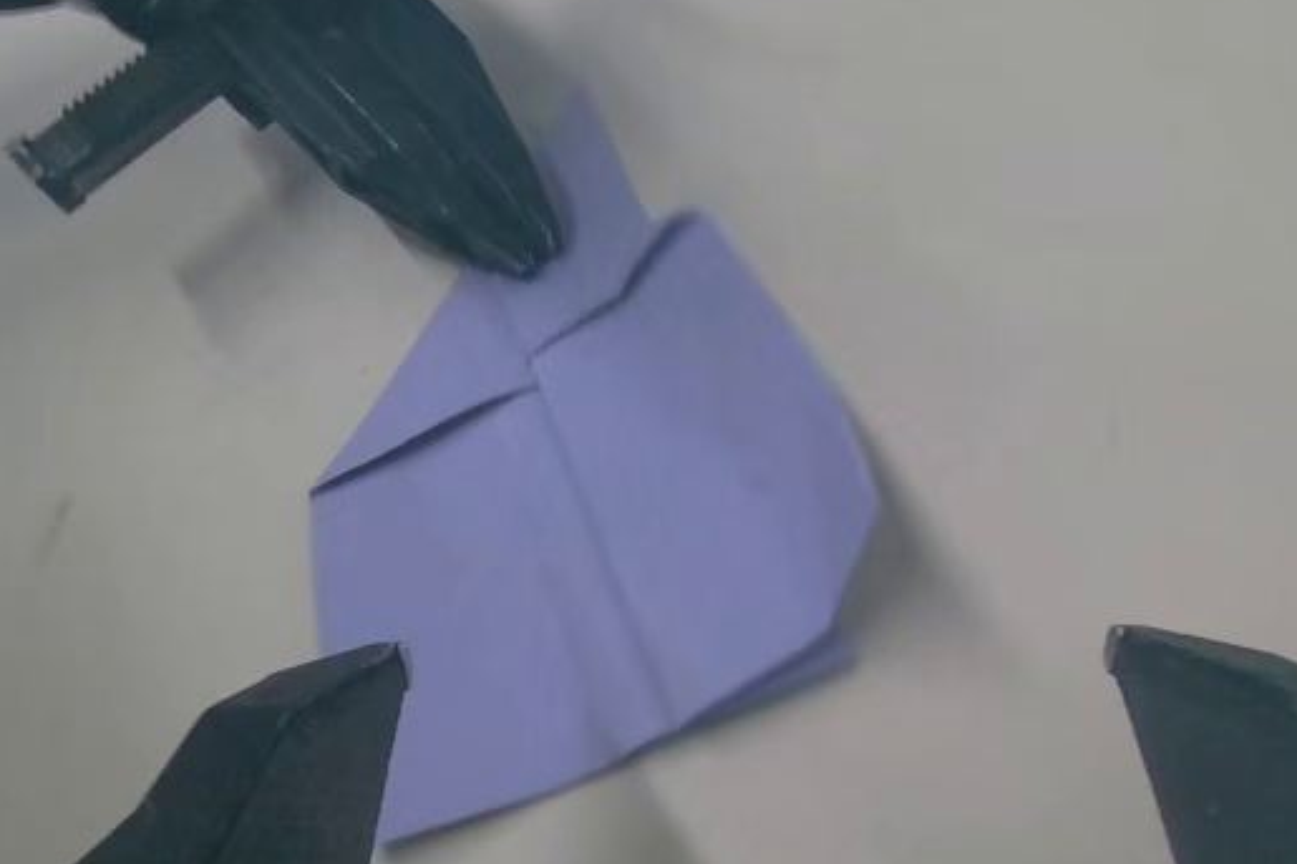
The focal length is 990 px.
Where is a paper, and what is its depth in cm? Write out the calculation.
Position in the image: (598, 502)
Endpoints: (316, 552), (803, 345)
Size in pixels = √((803 − 316)² + (552 − 345)²) = 529 px
Physical size ≈ 9.1 cm
Depth = focal length × physical size / size in pixels = 990 × 9.1 / 529 = 17.0 cm
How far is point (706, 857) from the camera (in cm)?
13.0
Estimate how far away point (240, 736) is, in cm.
7.1
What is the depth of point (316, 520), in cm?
17.5
